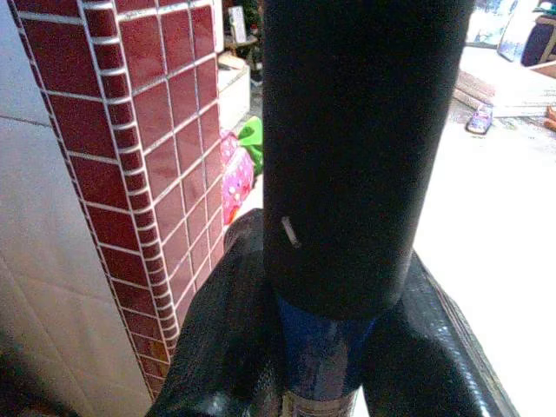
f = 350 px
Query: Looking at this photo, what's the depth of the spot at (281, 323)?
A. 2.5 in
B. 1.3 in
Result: A
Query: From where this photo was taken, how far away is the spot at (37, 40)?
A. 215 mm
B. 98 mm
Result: A
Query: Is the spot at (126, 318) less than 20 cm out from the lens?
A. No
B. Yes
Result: A
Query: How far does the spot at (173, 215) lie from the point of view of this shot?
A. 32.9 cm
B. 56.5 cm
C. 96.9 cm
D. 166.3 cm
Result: A
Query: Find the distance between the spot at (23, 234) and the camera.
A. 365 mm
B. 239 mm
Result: A
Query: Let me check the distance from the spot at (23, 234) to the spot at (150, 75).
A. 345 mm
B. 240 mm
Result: B
